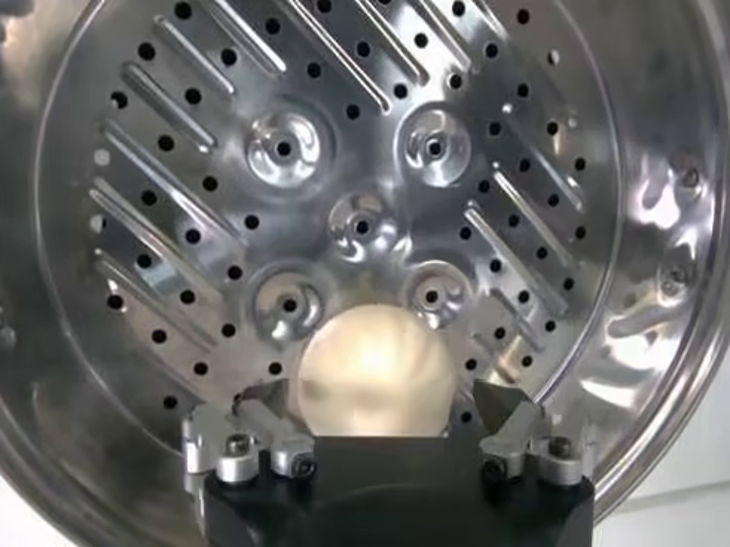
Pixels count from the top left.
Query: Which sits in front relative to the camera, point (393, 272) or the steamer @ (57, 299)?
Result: The steamer @ (57, 299).
